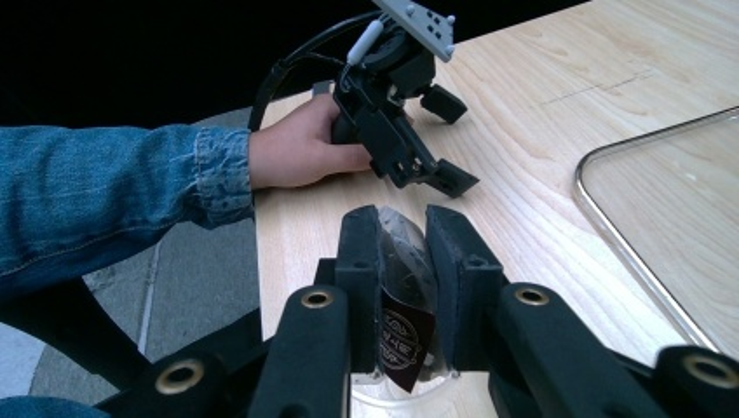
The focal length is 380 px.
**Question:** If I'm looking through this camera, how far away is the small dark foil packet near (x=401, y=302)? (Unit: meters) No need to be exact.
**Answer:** roughly 0.09 meters

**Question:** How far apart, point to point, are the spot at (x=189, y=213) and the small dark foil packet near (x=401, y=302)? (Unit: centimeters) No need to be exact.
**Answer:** roughly 29 centimeters

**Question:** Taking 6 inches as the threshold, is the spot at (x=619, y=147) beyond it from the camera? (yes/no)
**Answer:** yes

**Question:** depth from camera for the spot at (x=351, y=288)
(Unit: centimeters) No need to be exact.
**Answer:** roughly 7 centimeters

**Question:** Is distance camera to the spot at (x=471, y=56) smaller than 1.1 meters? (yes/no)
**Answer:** yes

